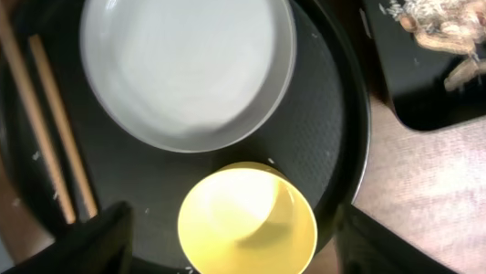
> Left/right offset of the black rectangular tray at (431, 109) with respect to the end effector? In cm, please.
right by 17.3 cm
> After a 7 cm push forward along its pointing axis, is the end effector still shy of the black rectangular tray at (431, 109)? Answer yes or no.
yes
